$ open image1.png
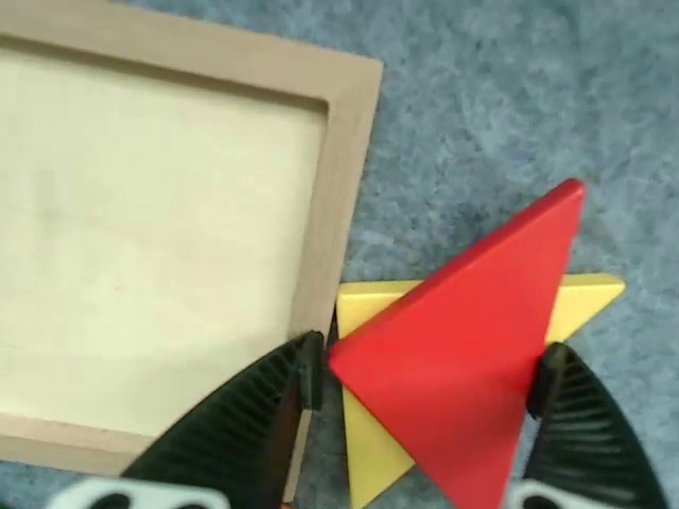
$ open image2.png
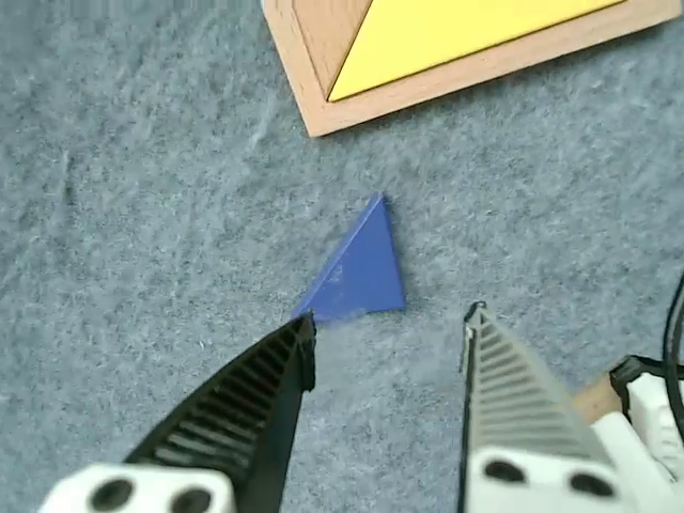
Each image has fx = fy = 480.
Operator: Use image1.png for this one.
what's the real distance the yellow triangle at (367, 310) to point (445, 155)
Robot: About 41 millimetres, straight-line.
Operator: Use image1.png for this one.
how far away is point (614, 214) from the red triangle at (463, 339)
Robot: They're about 48 millimetres apart.
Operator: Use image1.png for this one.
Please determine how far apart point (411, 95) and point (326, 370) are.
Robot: Best guess: 75 millimetres.
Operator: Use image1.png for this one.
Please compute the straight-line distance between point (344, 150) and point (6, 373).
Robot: It's about 111 millimetres.
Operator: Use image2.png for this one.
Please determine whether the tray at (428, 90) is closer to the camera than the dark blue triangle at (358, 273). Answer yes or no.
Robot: Yes.
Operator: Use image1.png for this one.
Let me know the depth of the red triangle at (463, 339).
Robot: That's 108 millimetres.
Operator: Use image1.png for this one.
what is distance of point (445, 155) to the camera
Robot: Its depth is about 111 millimetres.
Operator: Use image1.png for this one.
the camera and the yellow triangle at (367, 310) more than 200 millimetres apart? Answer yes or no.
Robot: No.
